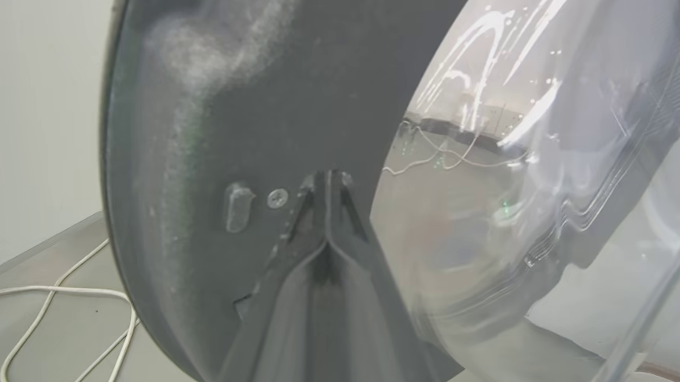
**How far away from the viewer does the surface at (x=101, y=377) sit?**
Close to 644 millimeters.

**Which one is more in the foreground, the surface at (x=65, y=309) or the surface at (x=661, y=358)?**
Looks like the surface at (x=661, y=358).

**What's the range from the camera to the surface at (x=68, y=306)?**
Maybe 754 millimeters.

**Say the depth of the surface at (x=88, y=302).**
Its depth is about 761 millimeters.

**Could you tell me how far apart the surface at (x=88, y=302) and the surface at (x=661, y=358) really are?**
I'd say 959 millimeters.

**Need depth of the surface at (x=92, y=372) from the camera.**
The surface at (x=92, y=372) sits about 652 millimeters away.

**quick q: the surface at (x=129, y=326) under 430 millimeters from the cam? (Y/N)**
N.

